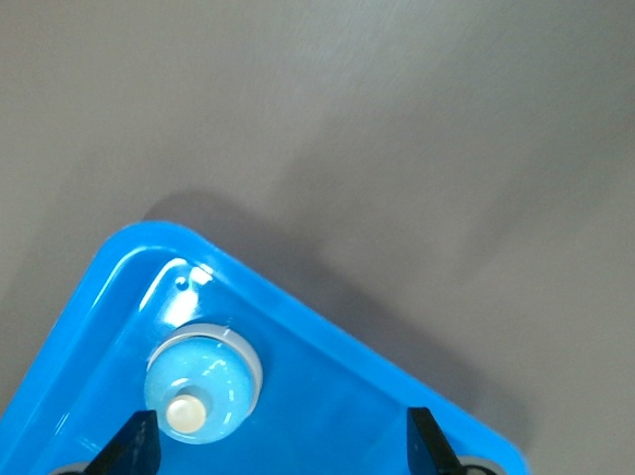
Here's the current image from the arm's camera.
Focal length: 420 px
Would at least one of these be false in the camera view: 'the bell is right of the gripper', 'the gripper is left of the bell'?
yes
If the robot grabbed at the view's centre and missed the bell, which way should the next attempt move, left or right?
left
